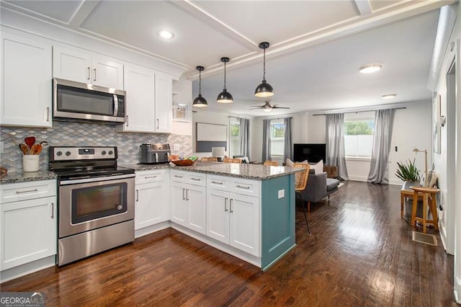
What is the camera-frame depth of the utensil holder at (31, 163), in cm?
240.8
